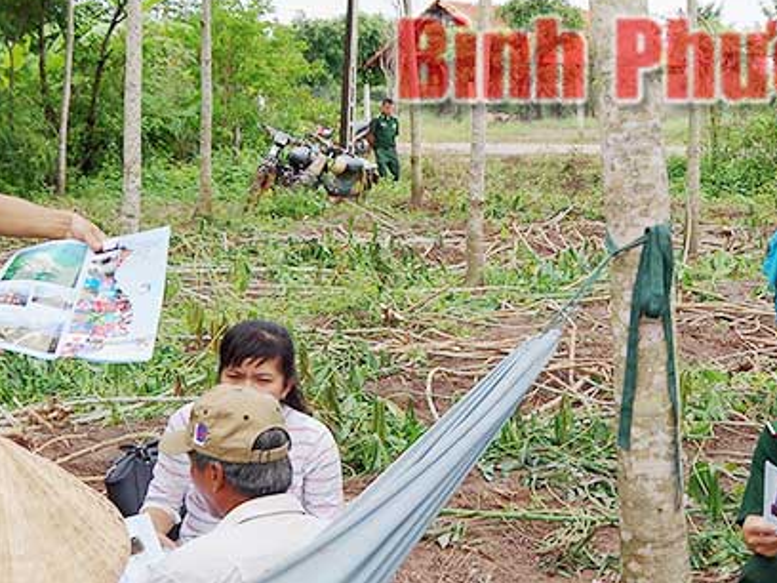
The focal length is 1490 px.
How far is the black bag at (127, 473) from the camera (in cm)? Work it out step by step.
Edge pixels: (147, 439), (124, 516)
Real span ~ 21.1 cm
Span in the image = sqrt((147 - 124)**2 + (516 - 439)**2) = 80 px
Depth = focal length * real span / span in the image = 1490 * 21.1 / 80 = 393.0 cm
